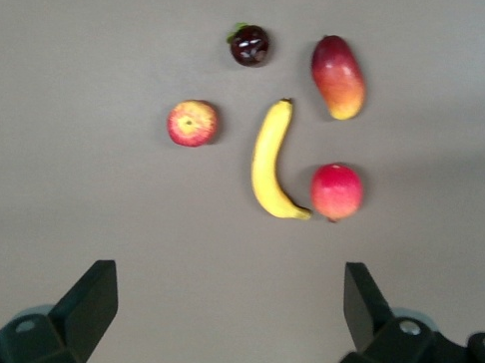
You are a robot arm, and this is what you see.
Prompt: After mirroring the image left-to-right, which would appear higher, the dark fruit at column 247, row 41 or the red fruit at column 336, row 185?
Response: The dark fruit

Prompt: Suppose a light puff of air blows the apple at column 193, row 121 slightly toward the camera's left. Do the apple at column 193, row 121 and the red fruit at column 336, row 185 end up closer together or further apart?
Response: Further apart

Prompt: If things can only be pushed rightward in the camera's view, which of the red fruit at column 336, row 185 or the apple at column 193, row 121 should be pushed to widen the gap between them?
Response: The red fruit

